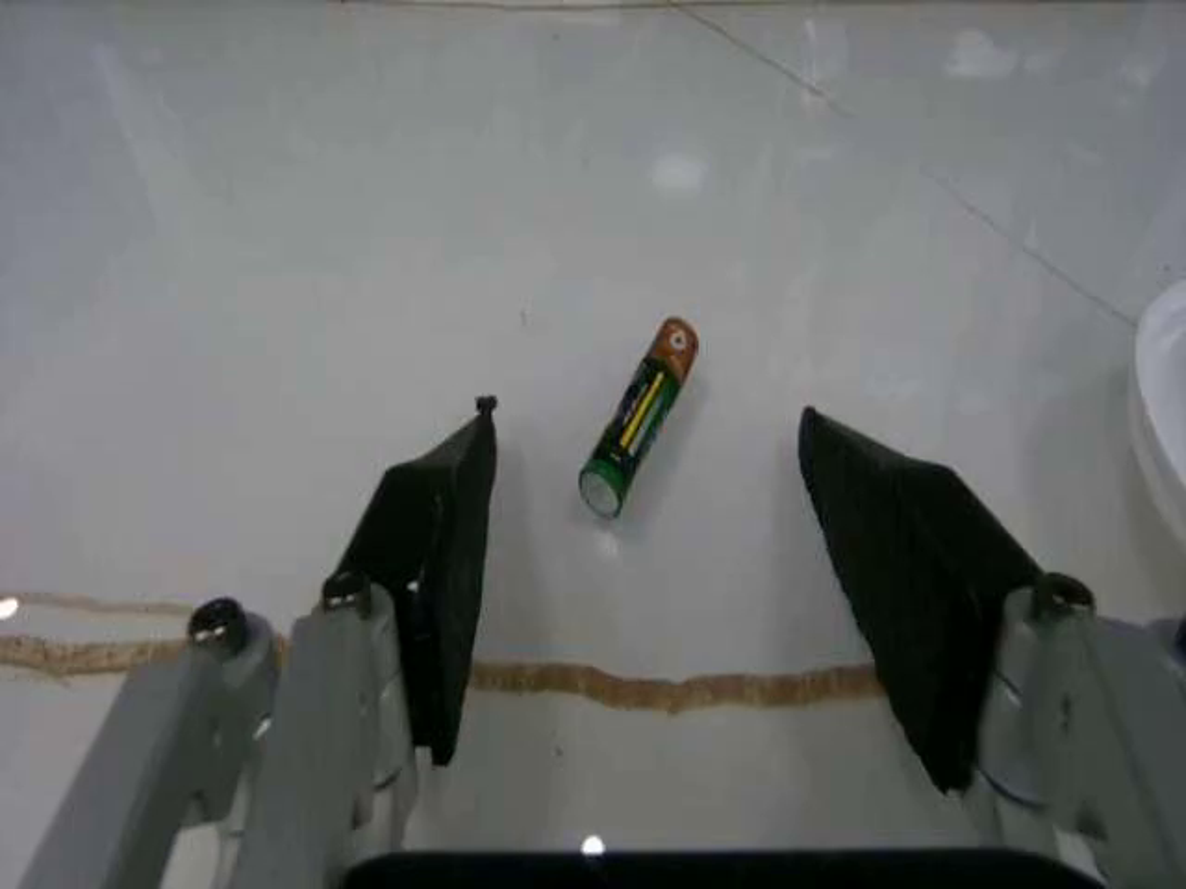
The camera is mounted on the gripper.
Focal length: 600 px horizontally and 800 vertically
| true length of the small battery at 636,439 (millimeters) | 41 |
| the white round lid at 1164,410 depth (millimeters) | 120 |
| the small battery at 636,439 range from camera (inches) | 4.6 |
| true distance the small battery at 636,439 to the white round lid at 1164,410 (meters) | 0.108 |
